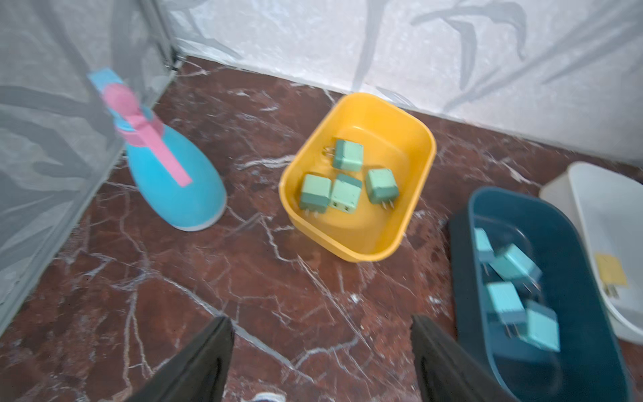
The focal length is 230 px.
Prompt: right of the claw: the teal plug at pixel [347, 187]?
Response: Yes.

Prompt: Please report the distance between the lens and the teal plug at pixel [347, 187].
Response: 33.2 centimetres.

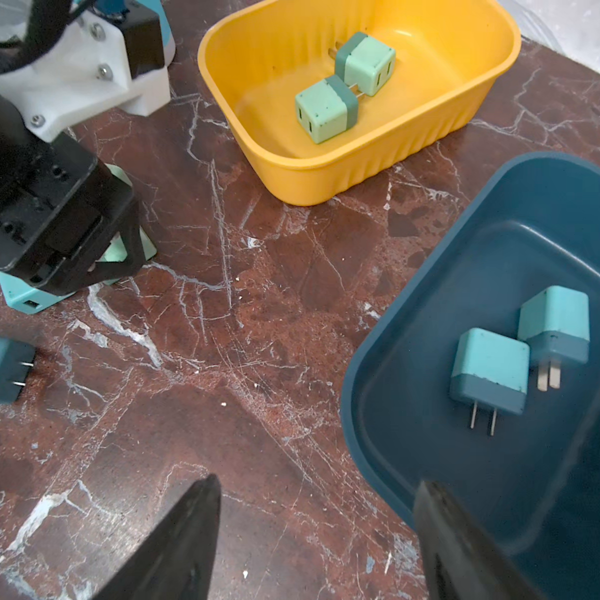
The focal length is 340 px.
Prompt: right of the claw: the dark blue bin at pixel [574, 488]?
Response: Yes.

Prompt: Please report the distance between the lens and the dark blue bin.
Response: 21.3 centimetres.

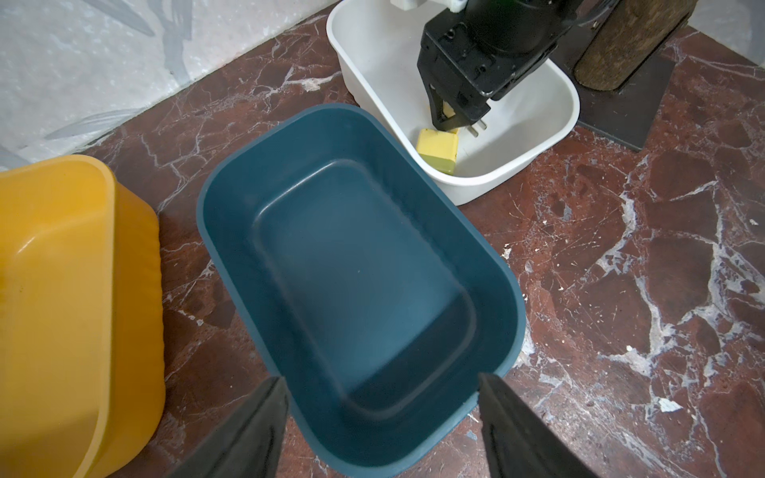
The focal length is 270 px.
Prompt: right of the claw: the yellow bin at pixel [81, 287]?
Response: No.

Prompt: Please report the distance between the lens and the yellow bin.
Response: 25.2 centimetres.

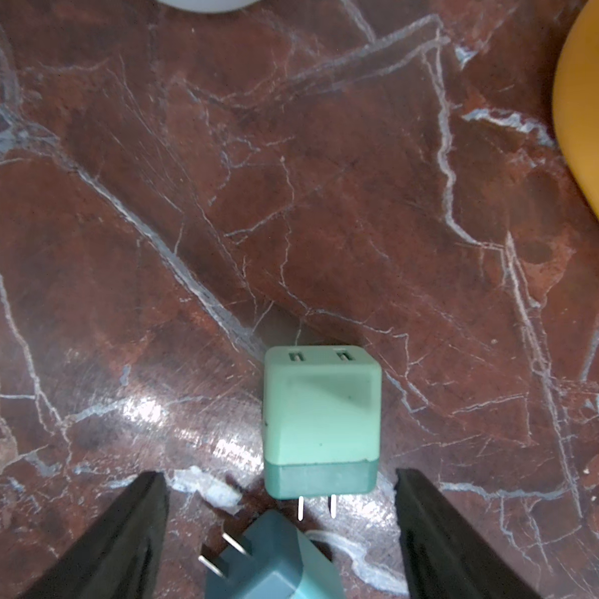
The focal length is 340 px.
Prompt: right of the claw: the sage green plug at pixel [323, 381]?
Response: Yes.

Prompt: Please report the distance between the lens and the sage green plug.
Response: 11.2 centimetres.

